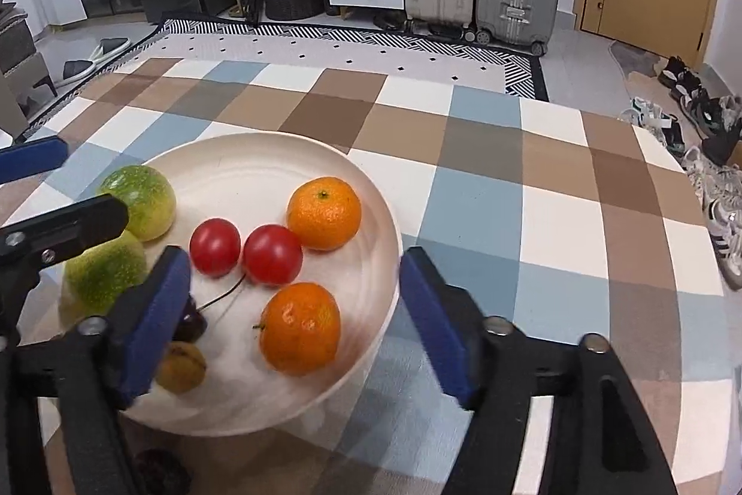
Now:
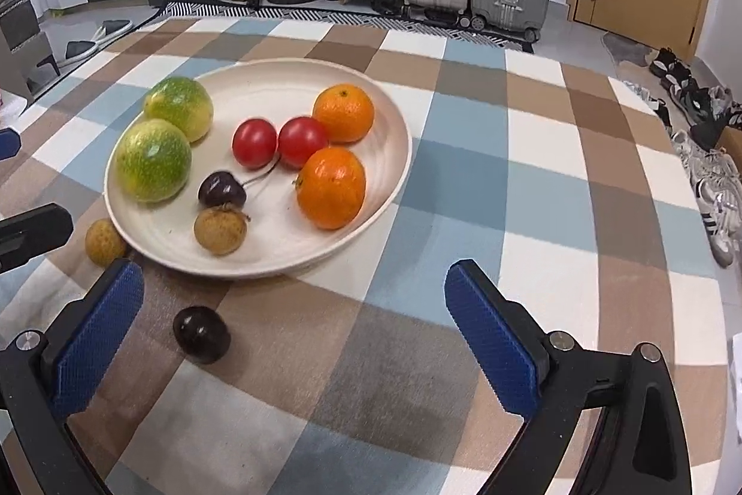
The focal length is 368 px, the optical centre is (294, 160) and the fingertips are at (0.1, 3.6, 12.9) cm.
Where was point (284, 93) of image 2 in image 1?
[260, 173]
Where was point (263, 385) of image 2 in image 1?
out of view
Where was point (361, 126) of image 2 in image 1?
[343, 234]
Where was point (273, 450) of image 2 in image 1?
out of view
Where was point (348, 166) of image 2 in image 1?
[318, 318]
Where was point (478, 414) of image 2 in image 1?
out of view
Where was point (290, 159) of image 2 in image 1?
[257, 277]
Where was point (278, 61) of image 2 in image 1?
[253, 133]
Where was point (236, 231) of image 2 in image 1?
[192, 377]
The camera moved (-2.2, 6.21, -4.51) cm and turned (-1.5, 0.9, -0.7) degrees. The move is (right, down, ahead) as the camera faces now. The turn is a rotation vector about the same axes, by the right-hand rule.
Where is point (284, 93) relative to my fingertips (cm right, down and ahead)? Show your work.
In image 1: (260, 173)
Lens distortion: small
With the camera's turn undone = (260, 173) rotated by (1.5, -0.9, 0.7) degrees = (254, 163)
Shift in y = 163 - 93 = 70 px
Pixels from centre = 163 - 160 = 3 px
Depth = (focal length * move down - pixels from centre * move ahead) / shift = (368 * 6.21 - 3 * (-4.51)) / 70 = (2285.28 - (-13.53)) / 70 = 2298.81 / 70 = 32.8 cm
Right of the camera = (x - centre x) * depth / focal length = (284 - 294) * 32.8 / 368 = -0.9 cm
Down from the camera = (y - centre y) * depth / focal length = (93 - 160) * 32.8 / 368 = -6.0 cm
Offset = (right, down, depth) - fingertips = (-0.9, -6.0, 32.8) - (0.1, 3.6, 12.9) = (-1.0, -9.6, 19.9) cm
Between the fingers? no
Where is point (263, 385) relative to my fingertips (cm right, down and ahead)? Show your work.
In image 1: out of view, so can't triangulate
Depth ≈ 15.6 cm
Right of the camera ≈ -1.5 cm
Down from the camera ≈ 11.0 cm
Offset = (right, down, depth) - fingertips = (-1.5, 11.0, 15.6) - (0.1, 3.6, 12.9) = (-1.6, 7.4, 2.7) cm
Between the fingers? no
